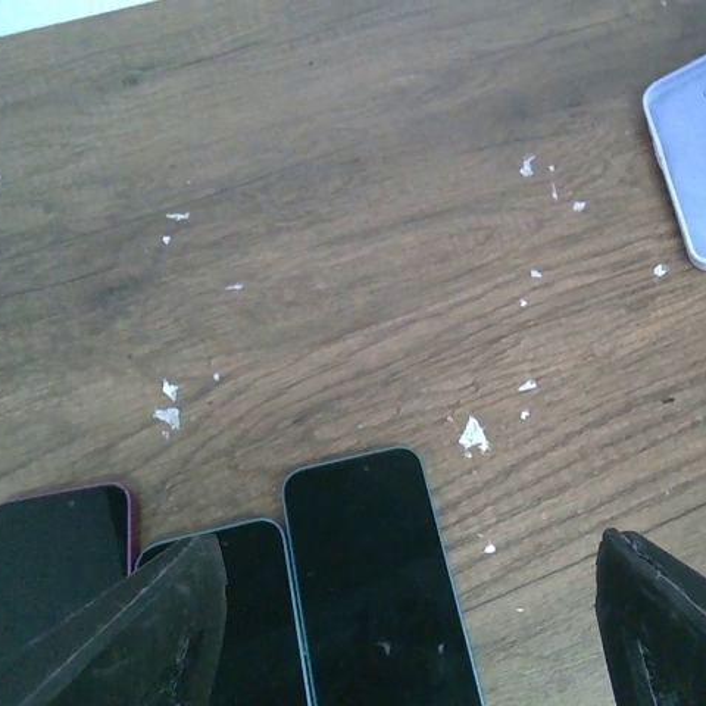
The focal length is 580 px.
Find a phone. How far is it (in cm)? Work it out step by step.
Location: (377, 599)
Opposite edges: (299, 606), (449, 573)
Apparent size = sqrt((449 - 299)^2 + (606 - 573)^2) = 154 px
Real size: about 7.1 cm
Depth = focal length * real size / apparent size = 580 * 7.1 / 154 = 26.7 cm
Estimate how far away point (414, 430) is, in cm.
30.8
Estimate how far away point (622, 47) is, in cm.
44.9
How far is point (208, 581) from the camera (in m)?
0.091
